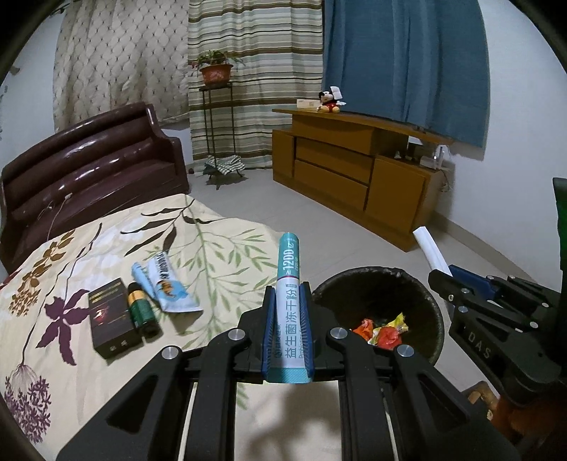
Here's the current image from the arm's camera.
* **the blue-white pouch located at [170, 284] distance to camera:** 7.9 inches
* **the wooden cabinet located at [355, 166] distance from lens:** 48.8 inches
* **distance from the point at [282, 154] to the plant stand located at [209, 122]:** 33.3 inches
* **farther object (the black trash bin located at [421, 294] | the Mickey toy located at [329, 99]):** the Mickey toy
* **the green bottle located at [141, 310] z distance from camera:** 6.9 inches
